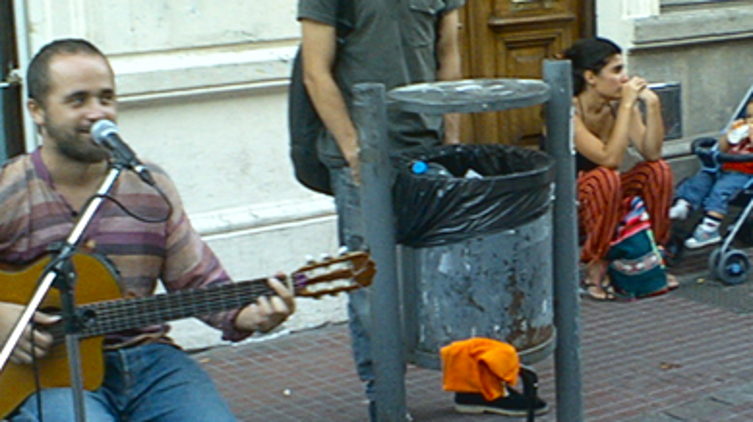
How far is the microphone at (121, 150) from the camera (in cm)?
348.3
